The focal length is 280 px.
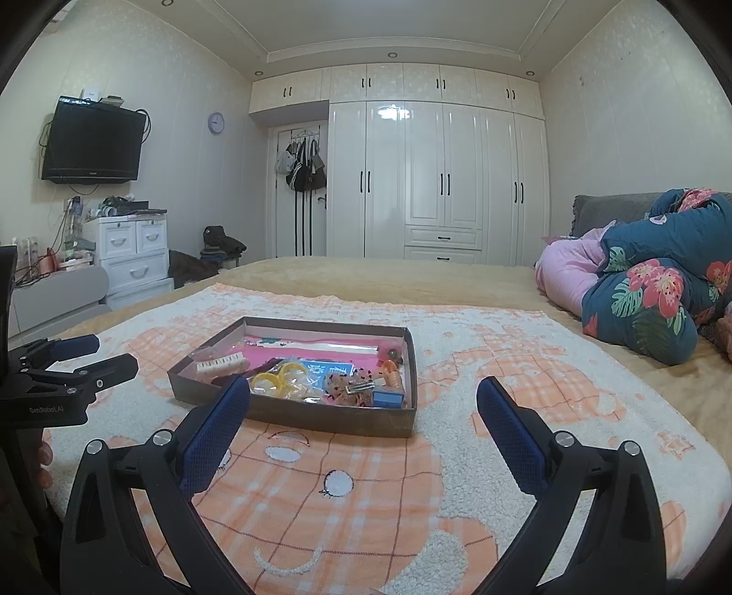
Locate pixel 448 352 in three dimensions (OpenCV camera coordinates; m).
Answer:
(0.139, 0.084, 0.443)

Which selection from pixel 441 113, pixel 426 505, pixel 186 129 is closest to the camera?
pixel 426 505

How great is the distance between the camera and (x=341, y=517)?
161 mm

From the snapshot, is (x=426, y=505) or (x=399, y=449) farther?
(x=399, y=449)

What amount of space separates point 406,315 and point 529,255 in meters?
2.558

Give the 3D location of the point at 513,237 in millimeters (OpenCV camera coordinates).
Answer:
(1534, -655, 2528)

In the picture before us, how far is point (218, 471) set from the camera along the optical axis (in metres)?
0.190

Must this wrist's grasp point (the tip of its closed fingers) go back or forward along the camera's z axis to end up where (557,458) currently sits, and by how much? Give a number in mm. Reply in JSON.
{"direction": "back", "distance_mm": 76}

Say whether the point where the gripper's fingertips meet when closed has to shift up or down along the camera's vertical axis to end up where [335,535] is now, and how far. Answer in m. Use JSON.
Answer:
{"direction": "down", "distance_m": 0.125}

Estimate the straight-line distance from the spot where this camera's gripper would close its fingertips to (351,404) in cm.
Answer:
17.7

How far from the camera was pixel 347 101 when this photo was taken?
2426 millimetres

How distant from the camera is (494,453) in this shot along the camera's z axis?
21.8cm

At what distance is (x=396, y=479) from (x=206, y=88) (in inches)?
121.06

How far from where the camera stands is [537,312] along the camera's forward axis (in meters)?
0.694

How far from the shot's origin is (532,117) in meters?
2.144

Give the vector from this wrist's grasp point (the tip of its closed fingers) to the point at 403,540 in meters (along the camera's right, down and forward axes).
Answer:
(0.027, 0.128, 0.010)

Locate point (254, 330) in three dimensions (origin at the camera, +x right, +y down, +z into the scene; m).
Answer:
(-0.203, 0.053, 0.494)

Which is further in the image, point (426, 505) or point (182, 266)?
point (182, 266)

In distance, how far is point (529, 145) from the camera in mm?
2243

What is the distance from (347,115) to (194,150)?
157.0 cm

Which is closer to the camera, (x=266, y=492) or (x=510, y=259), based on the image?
(x=266, y=492)

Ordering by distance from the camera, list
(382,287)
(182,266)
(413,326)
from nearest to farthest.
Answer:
(413,326) < (382,287) < (182,266)

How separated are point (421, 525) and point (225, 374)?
0.282 meters

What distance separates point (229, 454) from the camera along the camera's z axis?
8.45 inches

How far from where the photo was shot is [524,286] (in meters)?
1.096

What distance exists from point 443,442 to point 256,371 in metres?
0.234

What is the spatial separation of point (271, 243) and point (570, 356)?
358.8cm
